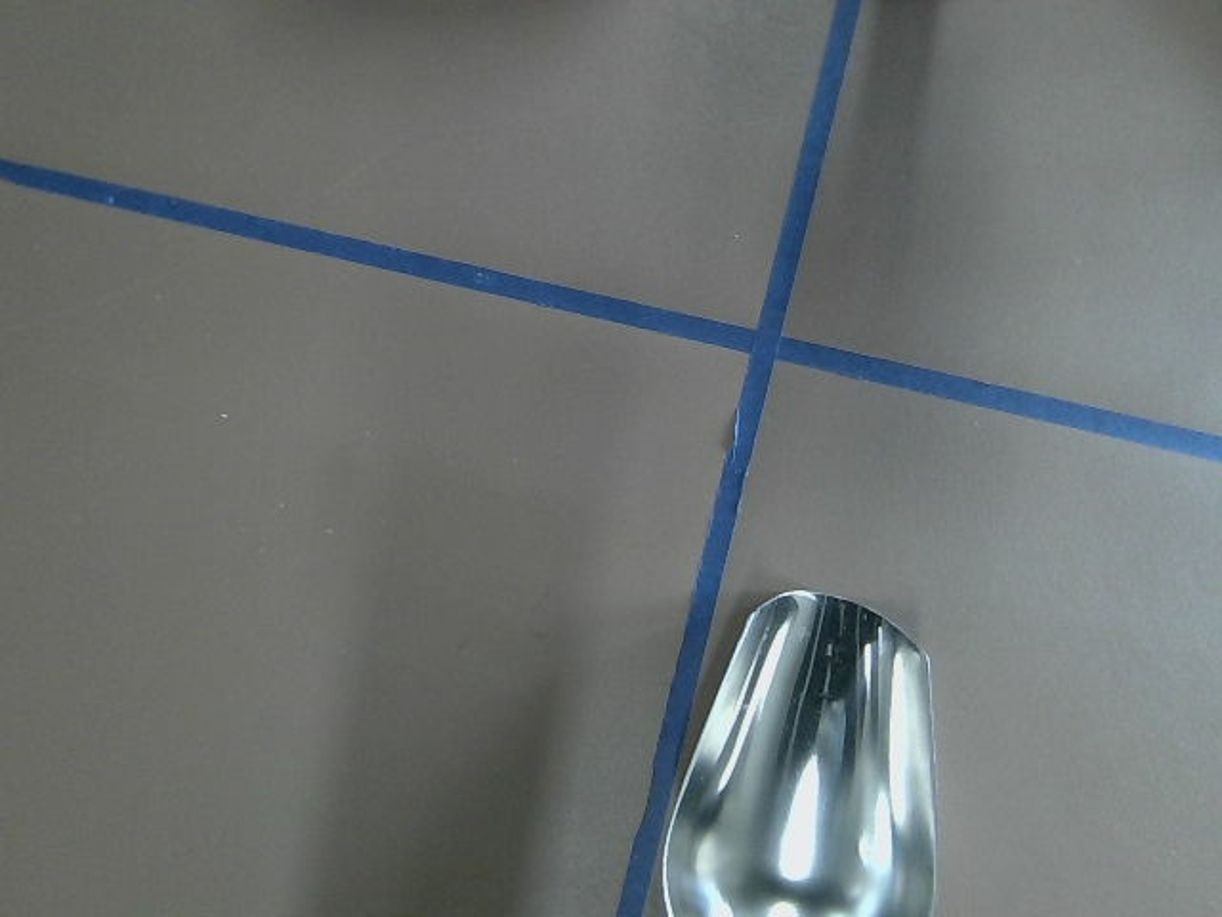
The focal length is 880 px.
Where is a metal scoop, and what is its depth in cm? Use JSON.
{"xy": [804, 812], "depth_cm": 33.4}
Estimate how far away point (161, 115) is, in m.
0.382
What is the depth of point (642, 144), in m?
0.371
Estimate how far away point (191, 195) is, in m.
0.380
